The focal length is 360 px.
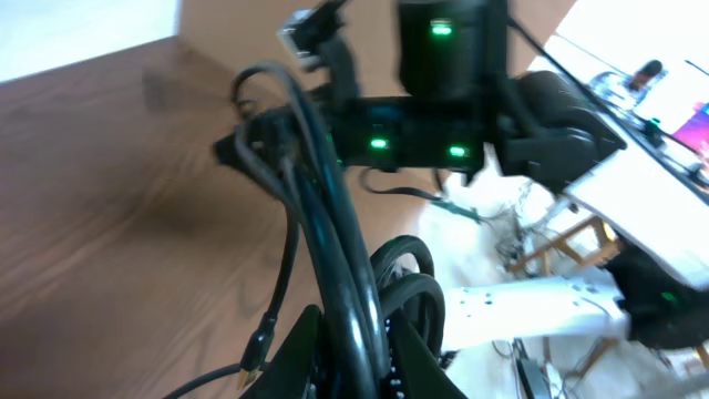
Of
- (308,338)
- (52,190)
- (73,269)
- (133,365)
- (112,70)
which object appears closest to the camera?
(308,338)

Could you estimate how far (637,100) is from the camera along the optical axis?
2923 mm

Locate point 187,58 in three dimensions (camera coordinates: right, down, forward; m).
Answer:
(-0.434, -0.363, 0.916)

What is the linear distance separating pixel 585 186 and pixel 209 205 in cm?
55.6

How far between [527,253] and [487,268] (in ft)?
1.430

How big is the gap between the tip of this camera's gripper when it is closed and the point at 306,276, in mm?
524

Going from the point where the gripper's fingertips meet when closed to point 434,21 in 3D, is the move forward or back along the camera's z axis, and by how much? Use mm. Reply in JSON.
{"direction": "forward", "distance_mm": 107}

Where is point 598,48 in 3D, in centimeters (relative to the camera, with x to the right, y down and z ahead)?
(199.0, -124.9, 292.8)

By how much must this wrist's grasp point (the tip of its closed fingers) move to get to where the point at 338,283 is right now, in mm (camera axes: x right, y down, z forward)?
(-3, -16, -20)

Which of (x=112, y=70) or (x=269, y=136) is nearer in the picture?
(x=269, y=136)

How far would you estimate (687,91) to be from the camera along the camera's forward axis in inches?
106.46

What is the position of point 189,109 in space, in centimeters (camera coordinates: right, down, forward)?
(-36.3, -19.8, 77.9)

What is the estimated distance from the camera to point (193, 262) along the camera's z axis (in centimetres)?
53.5

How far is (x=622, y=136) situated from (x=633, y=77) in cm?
352.8

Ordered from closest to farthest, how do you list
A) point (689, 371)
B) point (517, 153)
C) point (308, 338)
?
point (308, 338) → point (517, 153) → point (689, 371)

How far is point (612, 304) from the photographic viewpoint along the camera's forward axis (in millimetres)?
360

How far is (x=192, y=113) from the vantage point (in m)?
0.771

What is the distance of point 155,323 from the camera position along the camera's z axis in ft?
1.492

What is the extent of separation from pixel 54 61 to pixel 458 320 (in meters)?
0.854

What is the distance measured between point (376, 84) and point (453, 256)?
1.700 m

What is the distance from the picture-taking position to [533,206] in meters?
3.033

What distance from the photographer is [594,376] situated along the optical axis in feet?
6.515

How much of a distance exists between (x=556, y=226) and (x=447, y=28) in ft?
9.764

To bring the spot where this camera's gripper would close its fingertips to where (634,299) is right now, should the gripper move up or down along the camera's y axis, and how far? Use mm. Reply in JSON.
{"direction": "down", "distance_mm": 66}

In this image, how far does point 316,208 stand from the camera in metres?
0.083

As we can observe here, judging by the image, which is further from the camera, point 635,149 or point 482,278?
point 482,278

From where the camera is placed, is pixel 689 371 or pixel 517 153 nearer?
pixel 517 153
